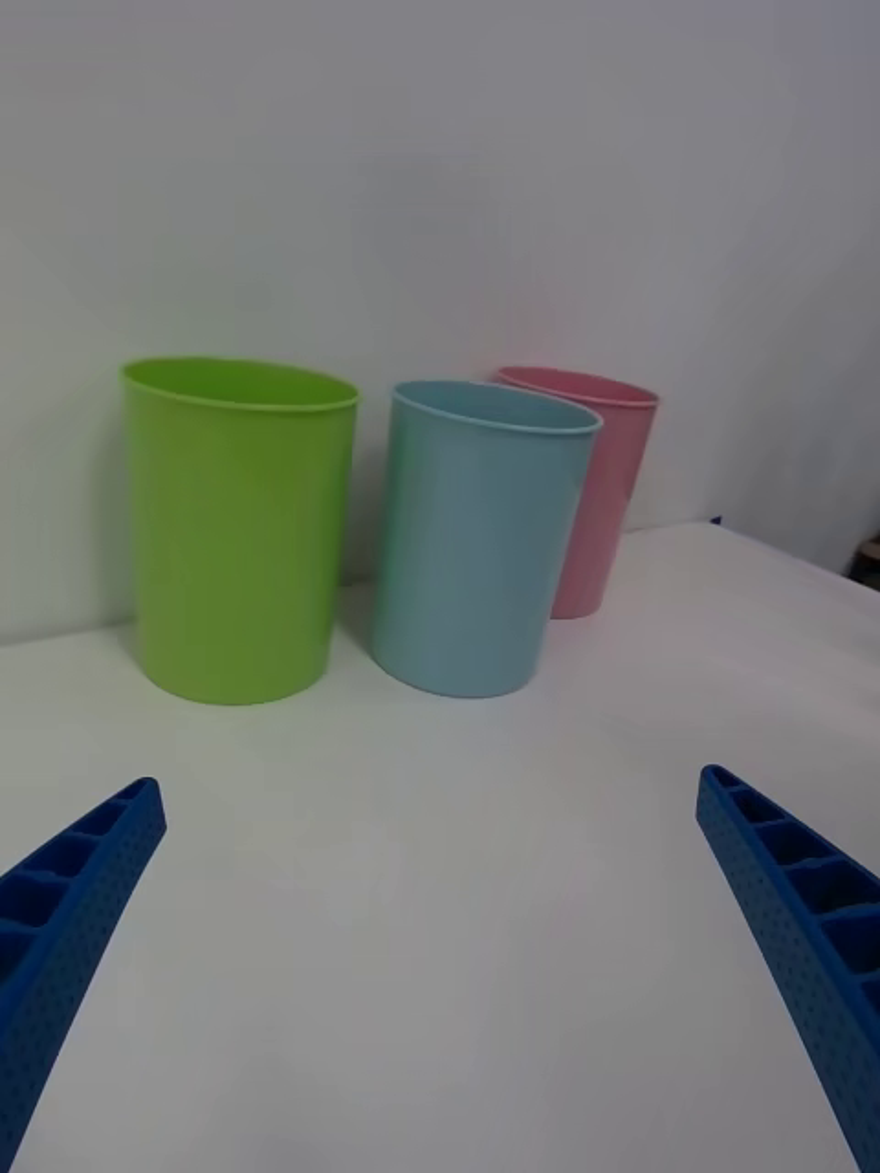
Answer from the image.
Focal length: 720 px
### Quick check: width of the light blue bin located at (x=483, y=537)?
I'd say 0.135 m.

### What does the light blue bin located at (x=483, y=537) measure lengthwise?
Maybe 0.257 m.

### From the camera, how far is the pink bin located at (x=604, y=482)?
About 0.633 m from the camera.

